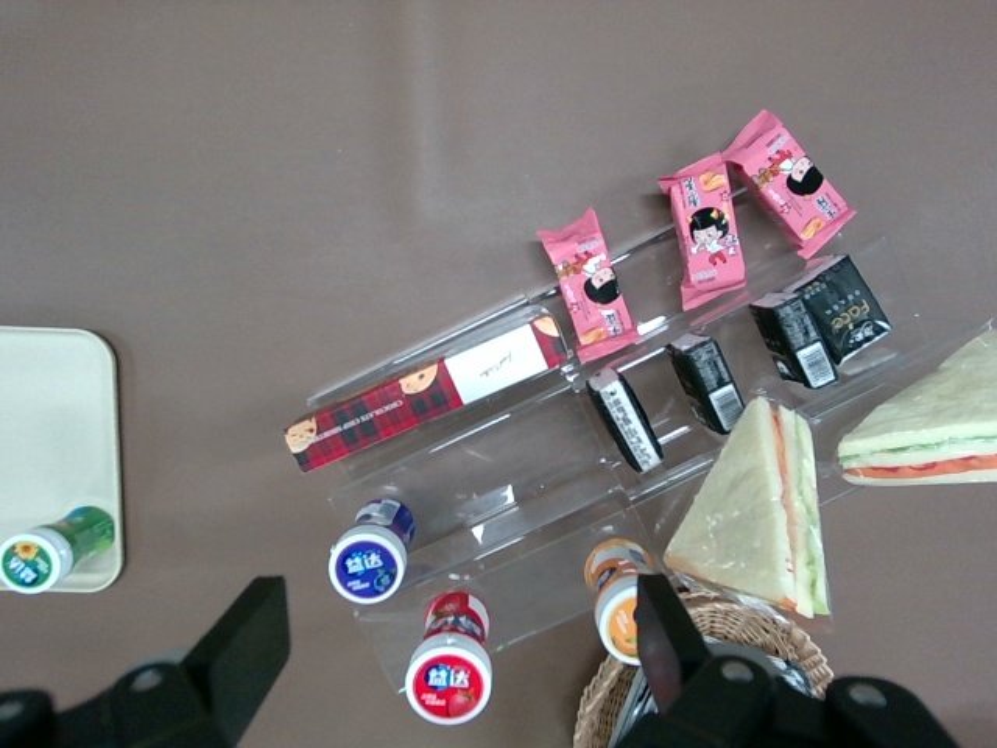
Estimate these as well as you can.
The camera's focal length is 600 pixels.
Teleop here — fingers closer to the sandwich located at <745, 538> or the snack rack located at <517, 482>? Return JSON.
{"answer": "sandwich"}
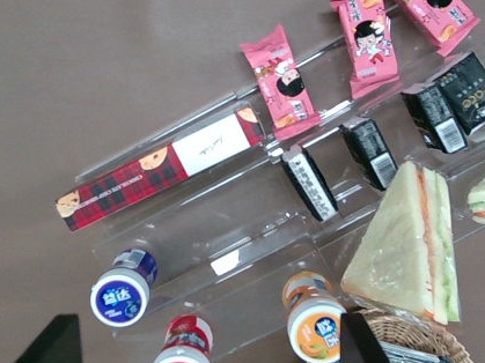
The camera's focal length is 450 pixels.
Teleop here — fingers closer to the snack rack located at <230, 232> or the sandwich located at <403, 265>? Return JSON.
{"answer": "sandwich"}
